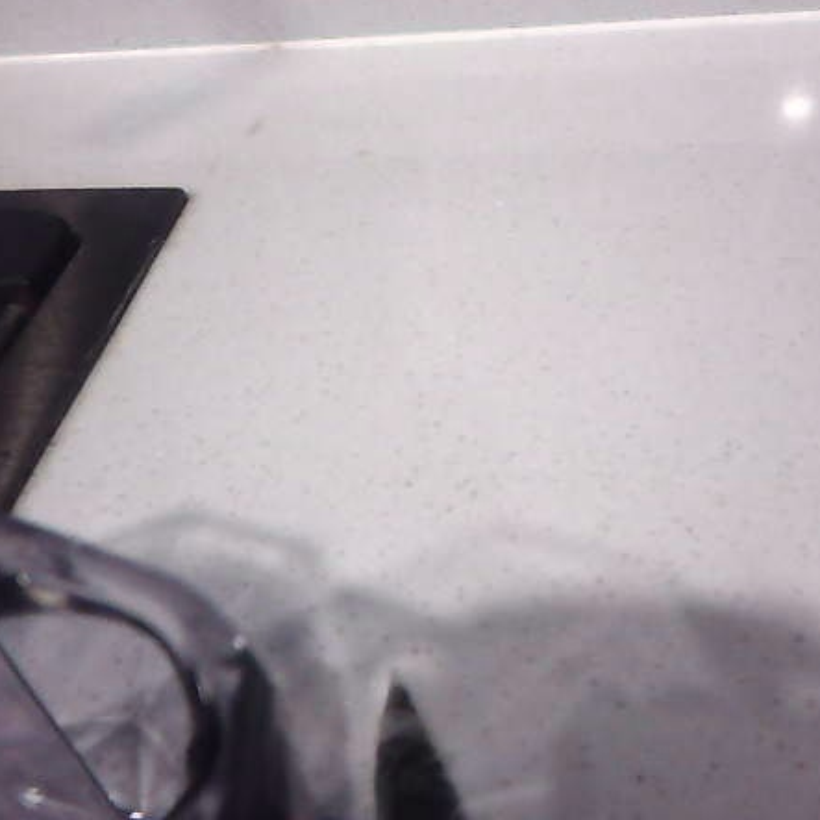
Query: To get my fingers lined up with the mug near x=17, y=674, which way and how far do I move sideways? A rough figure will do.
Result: About 7 centimetres to the left, I think.
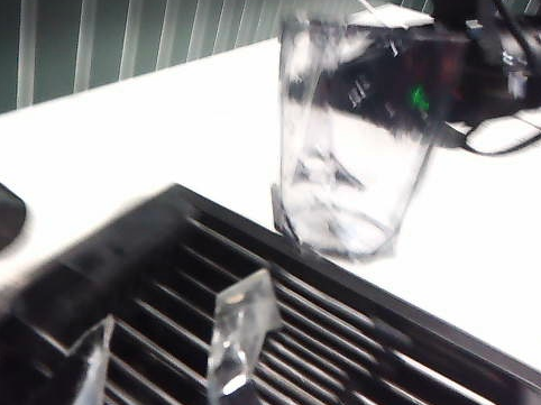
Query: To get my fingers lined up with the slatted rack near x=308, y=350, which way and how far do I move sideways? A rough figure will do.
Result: About 10 centimetres to the right, I think.
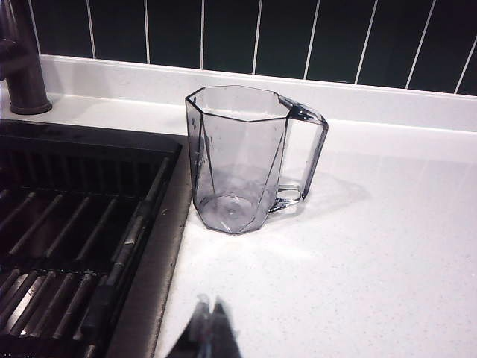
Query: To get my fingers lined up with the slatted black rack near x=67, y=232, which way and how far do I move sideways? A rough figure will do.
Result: About 18 centimetres to the left, I think.
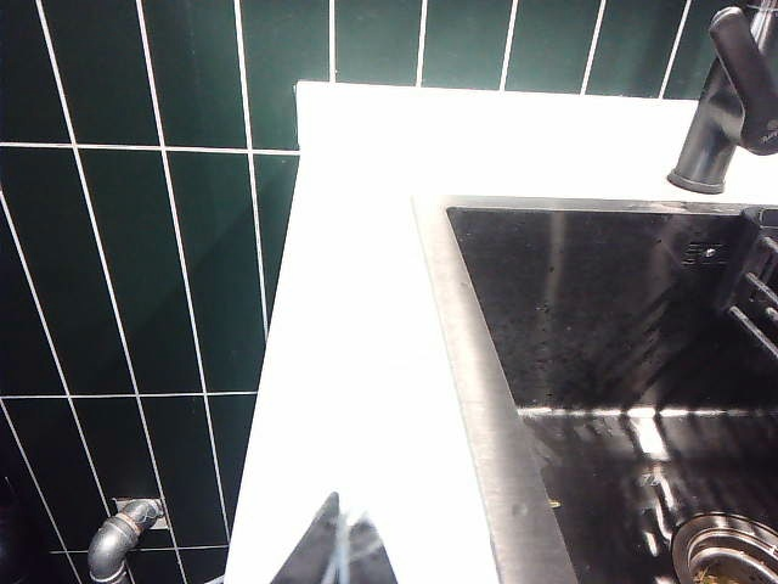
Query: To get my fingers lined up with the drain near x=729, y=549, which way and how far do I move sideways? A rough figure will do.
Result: About 26 centimetres to the right, I think.
